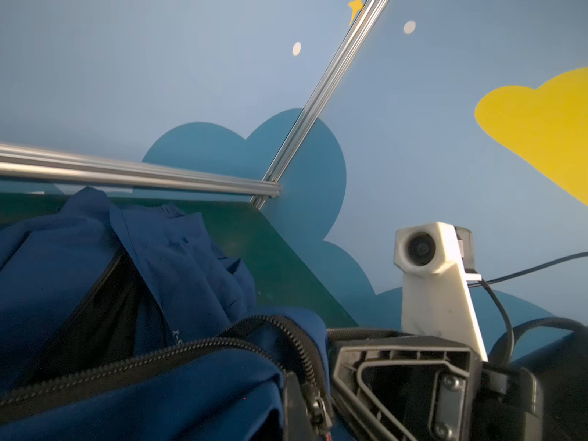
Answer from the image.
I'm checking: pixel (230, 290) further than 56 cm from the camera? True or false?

False.

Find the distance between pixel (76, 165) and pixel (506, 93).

approx 75.3 cm

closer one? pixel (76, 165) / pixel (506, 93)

I'd say pixel (76, 165).

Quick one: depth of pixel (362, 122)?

Estimated at 63.3 cm.

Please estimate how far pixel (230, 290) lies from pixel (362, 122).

approx 49.3 cm

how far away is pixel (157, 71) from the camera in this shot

Somewhere near 38.1 cm.

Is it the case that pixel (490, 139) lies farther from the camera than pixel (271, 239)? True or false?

False.

